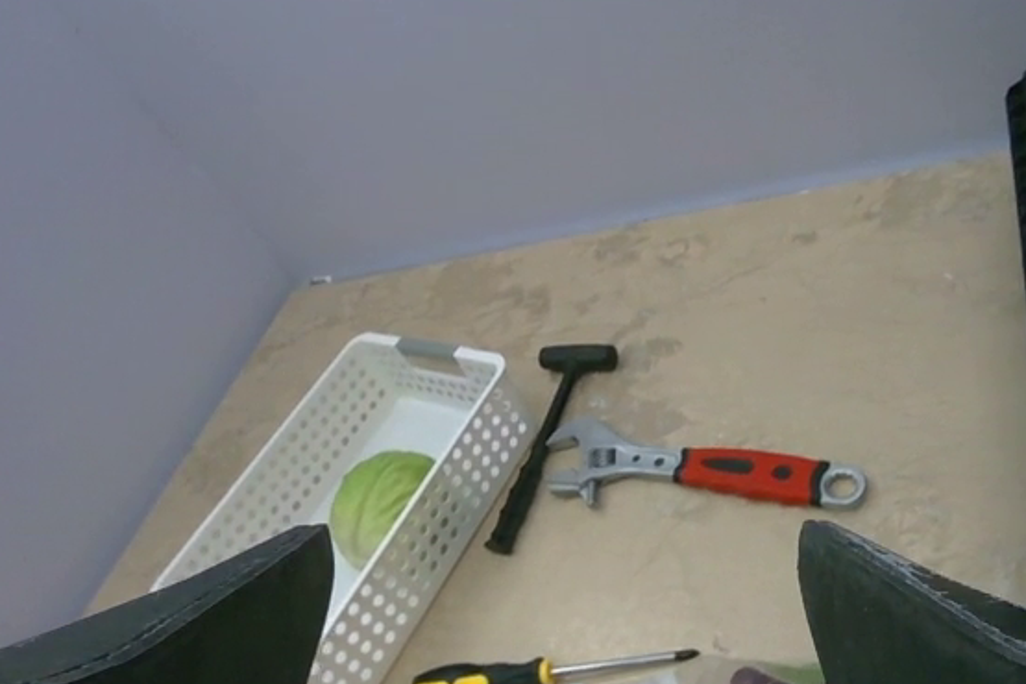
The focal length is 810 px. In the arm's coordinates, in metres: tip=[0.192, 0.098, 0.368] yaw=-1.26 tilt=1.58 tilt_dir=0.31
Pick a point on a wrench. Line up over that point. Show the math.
Wrench: pixel (766, 476)
Going straight down, the gripper lands: below the picture
Error right in the picture ~ -0.005 m
Error up in the picture ~ 0.261 m
Picture right, in the arm's axes = (cos(yaw), sin(yaw)) = (cos(-1.26), sin(-1.26)) = (0.306, -0.952)
Picture up, in the arm's axes = (-sin(yaw), cos(yaw)) = (0.952, 0.306)
Move = error right * picture right + error up * picture up = -0.005 * (0.306, -0.952) + 0.261 * (0.952, 0.306) = (0.247, 0.085) m
Target = tip + move = (0.192, 0.098) + (0.247, 0.085) = (0.439, 0.183) m
Length of the move = sqrt(0.247**2 + 0.085**2) = 0.261 m
Lined up already (within 0.02 m)? 0.261 >= 0.02, so no
